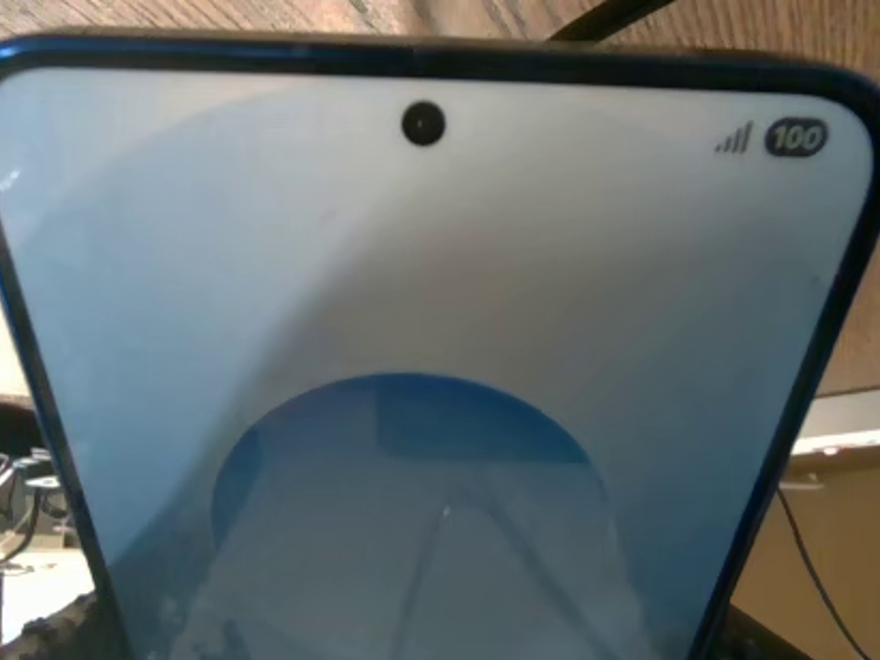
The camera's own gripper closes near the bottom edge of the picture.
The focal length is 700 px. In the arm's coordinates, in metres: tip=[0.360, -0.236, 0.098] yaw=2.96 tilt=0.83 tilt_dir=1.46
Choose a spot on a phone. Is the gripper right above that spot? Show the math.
Phone: at (429, 286)
Spot straight below the gripper: (415, 633)
Gap right in the picture ≈ 0.004 m
Gap up in the picture ≈ 0.043 m
Picture right, in the arm's axes = (cos(yaw), sin(yaw)) = (cos(2.96), sin(2.96)) = (-0.984, 0.181)
Picture up, in the arm's axes = (-sin(yaw), cos(yaw)) = (-0.181, -0.984)
Move = gap right × picture right + gap up × picture up = 0.004 × (-0.984, 0.181) + 0.043 × (-0.181, -0.984) = (-0.012, -0.042) m
Goal = tip + move = (0.360, -0.236) + (-0.012, -0.042) = (0.348, -0.278) m
Length of the move = √((-0.012)² + (-0.042)²) = 0.044 m
Lined up (within 0.02 m)? 0.044 ≥ 0.02, so no
